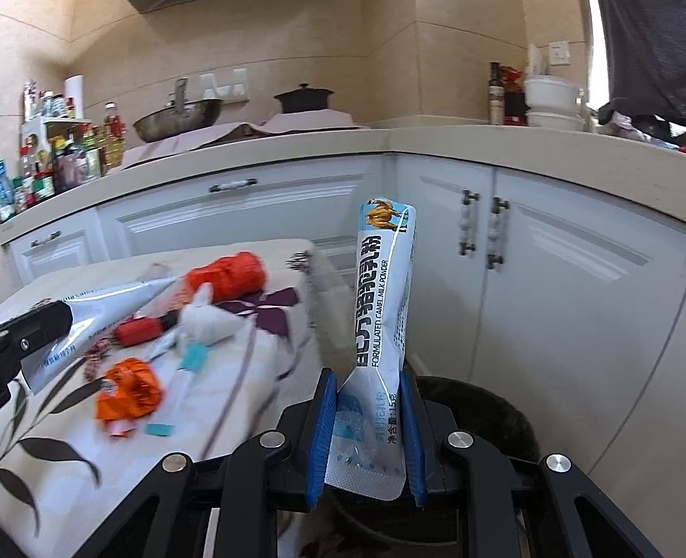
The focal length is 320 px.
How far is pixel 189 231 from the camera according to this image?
0.747 m

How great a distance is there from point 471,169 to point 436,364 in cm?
49.5

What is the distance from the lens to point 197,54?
978 millimetres

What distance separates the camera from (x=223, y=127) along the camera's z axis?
74.5 cm

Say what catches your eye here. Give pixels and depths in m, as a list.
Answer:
- red crumpled wrapper [230, 274]: 0.329 m
- taller camel milk powder sachet [382, 296]: 0.125 m
- red tube [140, 330]: 0.265 m
- dark round bin [498, 432]: 0.369 m
- orange wrapper [128, 388]: 0.172 m

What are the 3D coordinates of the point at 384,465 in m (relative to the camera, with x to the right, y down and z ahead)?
(0.014, 0.067, 0.103)

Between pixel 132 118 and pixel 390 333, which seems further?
pixel 132 118

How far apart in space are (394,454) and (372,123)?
51.11 inches

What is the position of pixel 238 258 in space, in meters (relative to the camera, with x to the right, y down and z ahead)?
(-0.112, -0.022, 0.335)

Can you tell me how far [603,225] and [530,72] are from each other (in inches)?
32.03

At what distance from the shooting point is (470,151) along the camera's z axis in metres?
0.469

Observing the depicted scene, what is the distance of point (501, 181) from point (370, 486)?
0.474m

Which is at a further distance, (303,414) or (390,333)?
(390,333)

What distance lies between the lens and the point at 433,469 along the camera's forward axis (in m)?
0.065

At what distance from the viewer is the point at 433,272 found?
0.725m

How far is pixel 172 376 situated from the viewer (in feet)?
0.739

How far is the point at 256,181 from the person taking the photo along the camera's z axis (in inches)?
28.67

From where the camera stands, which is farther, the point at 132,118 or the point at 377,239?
the point at 132,118
